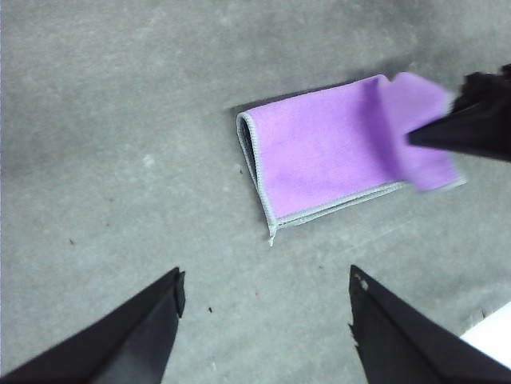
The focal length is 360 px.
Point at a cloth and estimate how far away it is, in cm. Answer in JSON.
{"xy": [329, 150], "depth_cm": 35.2}
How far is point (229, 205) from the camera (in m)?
0.328
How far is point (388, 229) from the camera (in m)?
0.386
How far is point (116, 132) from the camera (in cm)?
29.9
